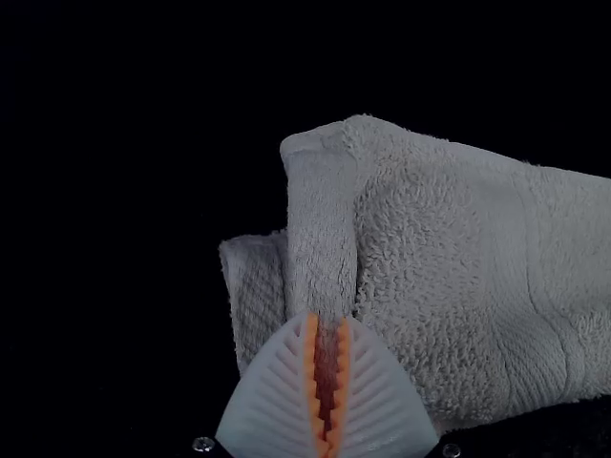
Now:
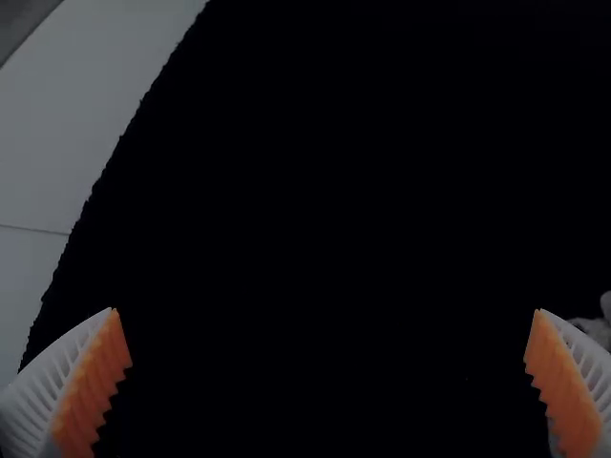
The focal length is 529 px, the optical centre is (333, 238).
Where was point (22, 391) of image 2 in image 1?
on the gripper
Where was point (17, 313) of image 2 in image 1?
out of view
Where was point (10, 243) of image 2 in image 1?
out of view
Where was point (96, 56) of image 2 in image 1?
out of view
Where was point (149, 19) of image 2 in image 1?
out of view
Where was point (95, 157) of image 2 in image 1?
out of view
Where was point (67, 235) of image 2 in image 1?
out of view
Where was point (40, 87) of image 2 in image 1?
out of view
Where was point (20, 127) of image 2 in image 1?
out of view
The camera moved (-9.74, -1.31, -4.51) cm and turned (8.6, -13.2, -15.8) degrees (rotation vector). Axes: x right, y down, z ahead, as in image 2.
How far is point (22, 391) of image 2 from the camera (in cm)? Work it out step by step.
In image 1: it moves with the camera, so can't triangulate
Depth by eye ≈ 8.4 cm
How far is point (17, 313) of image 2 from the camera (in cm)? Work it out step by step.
In image 1: out of view, so can't triangulate
Depth by eye ≈ 24.0 cm
